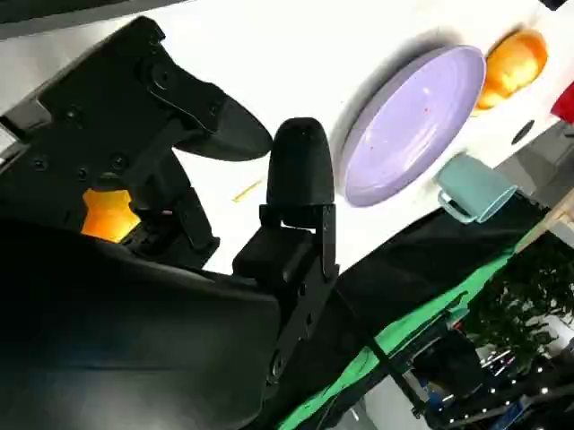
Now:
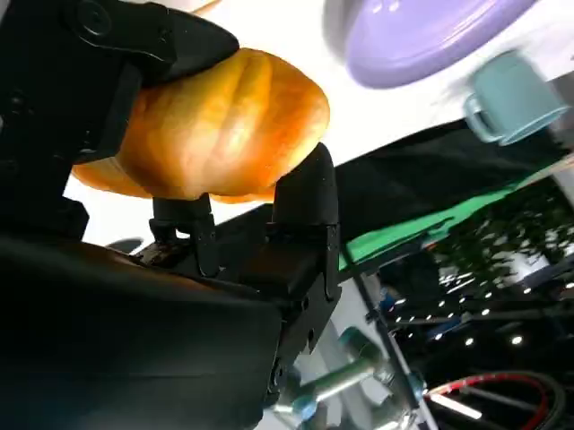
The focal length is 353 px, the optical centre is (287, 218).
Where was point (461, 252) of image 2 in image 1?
[491, 326]
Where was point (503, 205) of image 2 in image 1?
[516, 267]
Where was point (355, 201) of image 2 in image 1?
[371, 295]
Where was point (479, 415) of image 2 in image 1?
out of view
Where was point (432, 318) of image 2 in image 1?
[489, 411]
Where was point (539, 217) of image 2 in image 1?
[555, 273]
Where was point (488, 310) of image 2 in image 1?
[546, 388]
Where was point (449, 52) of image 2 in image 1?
[413, 169]
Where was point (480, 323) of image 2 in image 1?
[544, 407]
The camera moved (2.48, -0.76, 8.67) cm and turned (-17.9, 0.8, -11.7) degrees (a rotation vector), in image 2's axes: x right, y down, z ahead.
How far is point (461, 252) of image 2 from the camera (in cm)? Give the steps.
Match in image 1: (491, 326)
Lens distortion: small
Corrected for the turn = (491, 326) rotated by (17.9, -0.8, 11.7) degrees = (459, 248)
Parallax in y = 248 - 252 = -4 px, too small to triangulate
Depth by eye ≈ 394.4 cm
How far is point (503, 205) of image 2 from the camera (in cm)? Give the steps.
Match in image 1: (516, 267)
Lens distortion: small
Corrected for the turn = (516, 267) rotated by (17.9, -0.8, 11.7) degrees = (503, 201)
Parallax in y = 201 - 205 = -4 px, too small to triangulate
Depth by eye ≈ 376.6 cm
